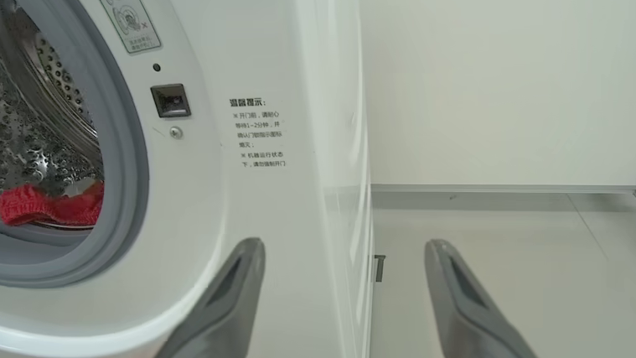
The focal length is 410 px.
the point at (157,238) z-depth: 330 mm
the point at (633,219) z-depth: 841 mm
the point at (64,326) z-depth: 389 mm
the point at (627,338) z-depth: 574 mm
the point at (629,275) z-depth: 693 mm
